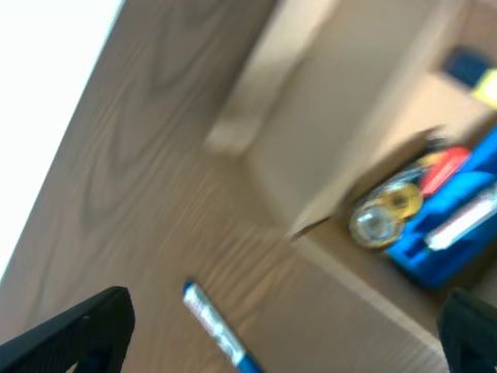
Q1. left or right to line up w/ the blue marker at pixel (x=196, y=300)?
A1. Left.

Q2. Within 3cm, is the end effector aimed at the box at pixel (x=348, y=120)? (yes/no)
A2. No.

Q3. Along the approach axis only, how far from the fingertips to the box at pixel (x=348, y=120)? No need to be exact.
A3. 16cm.

Q4. Range to the blue marker at pixel (x=196, y=300)? No need to be exact.
A4. 37cm.

